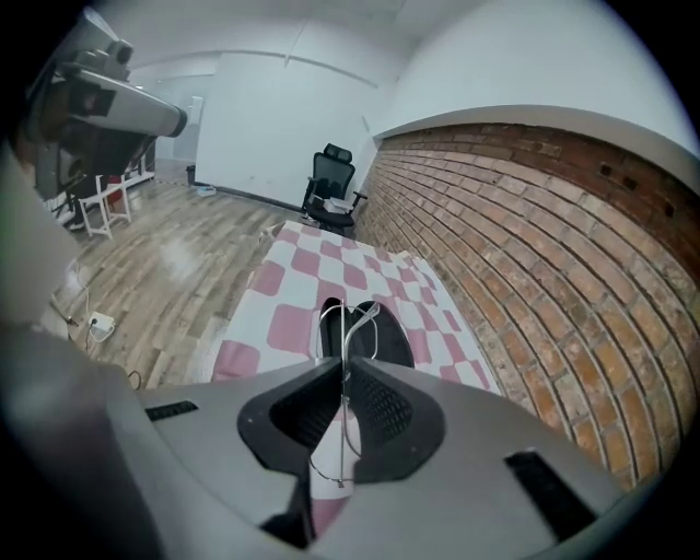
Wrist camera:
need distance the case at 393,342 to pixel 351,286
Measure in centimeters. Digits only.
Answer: 17.5
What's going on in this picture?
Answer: A gripper holds a pair of thin-framed glasses above a table with a pink and white checkered cloth and a black case on it, in a room with a wood-look floor and a brick wall.
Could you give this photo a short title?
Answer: Gripper holding glasses over a checkered tablecloth
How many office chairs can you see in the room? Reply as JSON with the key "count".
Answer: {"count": 1}
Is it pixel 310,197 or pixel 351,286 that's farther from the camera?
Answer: pixel 310,197
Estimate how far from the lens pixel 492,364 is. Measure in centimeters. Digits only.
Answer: 35.0
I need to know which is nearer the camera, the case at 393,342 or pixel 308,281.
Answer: case at 393,342
